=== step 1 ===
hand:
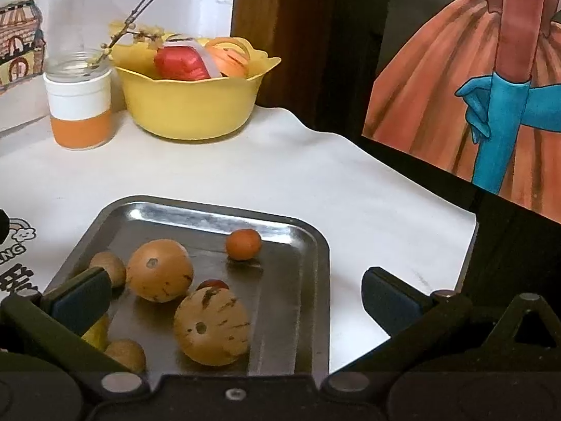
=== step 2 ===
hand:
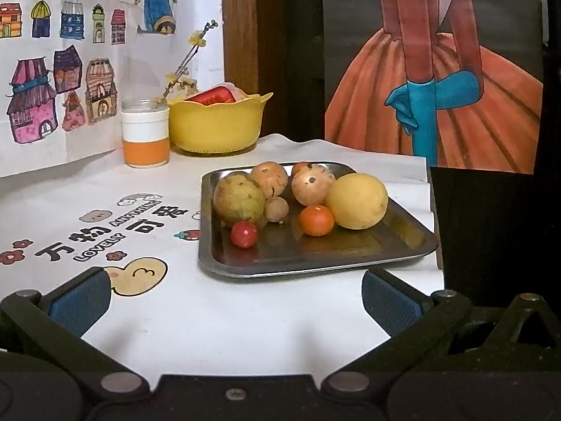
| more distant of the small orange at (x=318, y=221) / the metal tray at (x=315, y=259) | the small orange |
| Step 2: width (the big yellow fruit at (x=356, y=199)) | 6 centimetres |
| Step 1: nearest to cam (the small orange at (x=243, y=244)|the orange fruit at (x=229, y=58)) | the small orange |
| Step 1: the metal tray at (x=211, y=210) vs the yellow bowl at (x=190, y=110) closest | the metal tray |
